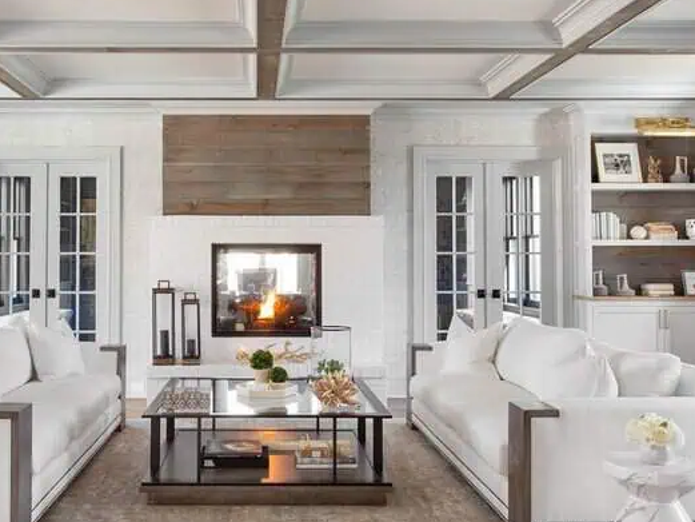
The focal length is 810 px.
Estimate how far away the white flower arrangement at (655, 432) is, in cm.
305.7
